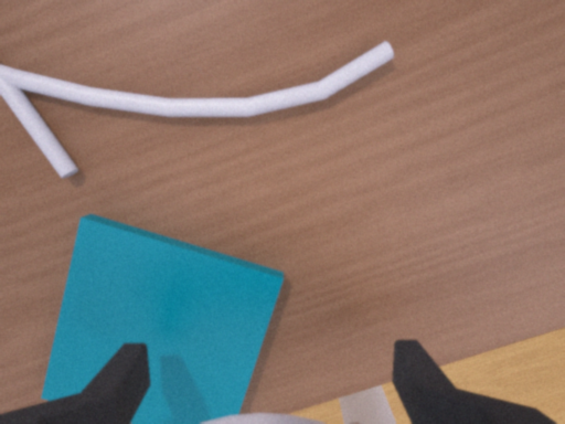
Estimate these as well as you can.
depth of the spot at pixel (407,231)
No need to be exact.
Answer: 139 mm, roughly.
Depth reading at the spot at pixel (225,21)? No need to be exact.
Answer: I'd estimate 126 mm.
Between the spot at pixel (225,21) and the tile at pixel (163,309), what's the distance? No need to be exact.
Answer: Somewhere around 106 mm.
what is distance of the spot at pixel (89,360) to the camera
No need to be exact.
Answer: Around 142 mm.
